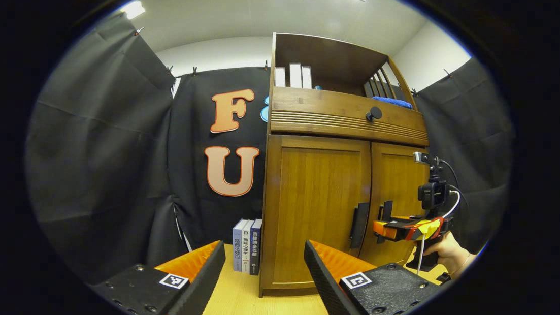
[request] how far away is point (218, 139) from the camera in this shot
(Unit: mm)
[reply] Roughly 937 millimeters.
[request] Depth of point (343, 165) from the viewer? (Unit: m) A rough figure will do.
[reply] Close to 0.40 meters.
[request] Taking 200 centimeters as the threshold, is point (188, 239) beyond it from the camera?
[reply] No.
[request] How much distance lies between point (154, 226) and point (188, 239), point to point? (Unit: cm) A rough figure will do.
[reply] approx 30 centimeters
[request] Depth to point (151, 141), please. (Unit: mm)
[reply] 677 millimeters from the camera.
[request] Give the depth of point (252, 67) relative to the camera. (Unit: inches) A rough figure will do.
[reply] Its depth is about 41 inches.
